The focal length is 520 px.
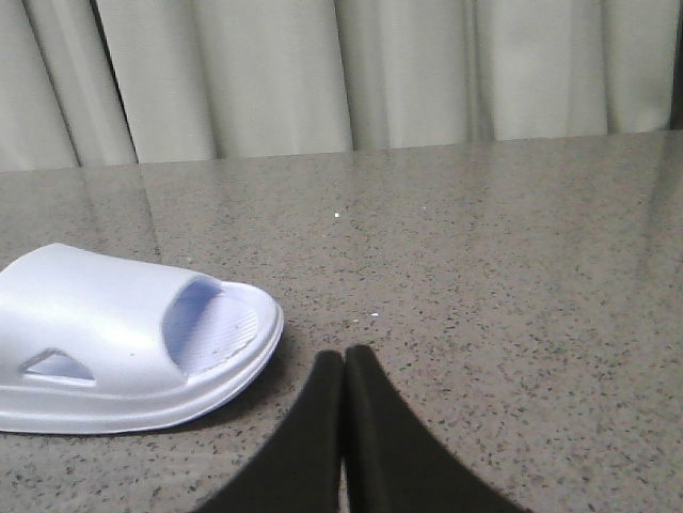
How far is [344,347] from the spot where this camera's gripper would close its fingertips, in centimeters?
15.3

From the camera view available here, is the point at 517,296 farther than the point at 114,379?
Yes

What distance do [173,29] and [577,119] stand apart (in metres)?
0.460

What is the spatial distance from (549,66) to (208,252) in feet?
1.387

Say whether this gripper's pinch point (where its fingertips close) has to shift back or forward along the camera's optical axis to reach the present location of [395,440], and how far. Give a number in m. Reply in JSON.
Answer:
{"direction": "back", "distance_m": 0.040}

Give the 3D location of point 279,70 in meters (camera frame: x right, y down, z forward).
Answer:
(-0.075, -0.198, 0.593)

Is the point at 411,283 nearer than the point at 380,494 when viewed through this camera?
No

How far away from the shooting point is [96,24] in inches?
23.01

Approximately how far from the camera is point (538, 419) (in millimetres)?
214

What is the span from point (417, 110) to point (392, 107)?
0.030m

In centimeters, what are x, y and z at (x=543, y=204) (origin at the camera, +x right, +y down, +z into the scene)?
(16.0, -3.3, 42.4)

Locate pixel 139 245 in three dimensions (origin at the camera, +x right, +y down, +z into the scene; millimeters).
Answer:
(-162, 0, 412)

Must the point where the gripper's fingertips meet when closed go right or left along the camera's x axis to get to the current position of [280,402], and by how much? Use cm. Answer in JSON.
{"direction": "left", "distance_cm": 3.0}

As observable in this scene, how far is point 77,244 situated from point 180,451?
0.272 meters

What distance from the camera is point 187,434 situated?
22.2 cm

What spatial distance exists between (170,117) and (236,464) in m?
0.497

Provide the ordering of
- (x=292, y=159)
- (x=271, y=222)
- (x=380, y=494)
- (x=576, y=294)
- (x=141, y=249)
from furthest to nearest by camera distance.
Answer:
1. (x=292, y=159)
2. (x=271, y=222)
3. (x=141, y=249)
4. (x=576, y=294)
5. (x=380, y=494)

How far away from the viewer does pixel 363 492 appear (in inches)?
2.66

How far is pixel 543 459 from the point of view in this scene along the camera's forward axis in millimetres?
196

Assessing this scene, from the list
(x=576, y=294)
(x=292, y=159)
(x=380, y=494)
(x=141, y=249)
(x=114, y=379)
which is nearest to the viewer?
(x=380, y=494)

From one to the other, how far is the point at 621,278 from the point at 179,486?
0.856 ft

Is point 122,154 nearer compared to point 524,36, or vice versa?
point 524,36

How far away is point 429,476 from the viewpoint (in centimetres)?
6.8

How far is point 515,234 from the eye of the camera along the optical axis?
0.377 metres

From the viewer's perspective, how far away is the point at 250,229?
1.392ft

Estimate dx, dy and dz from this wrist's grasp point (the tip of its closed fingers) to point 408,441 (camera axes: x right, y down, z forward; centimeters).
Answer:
(0.8, -0.3, -4.1)

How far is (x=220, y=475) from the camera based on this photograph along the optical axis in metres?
0.201
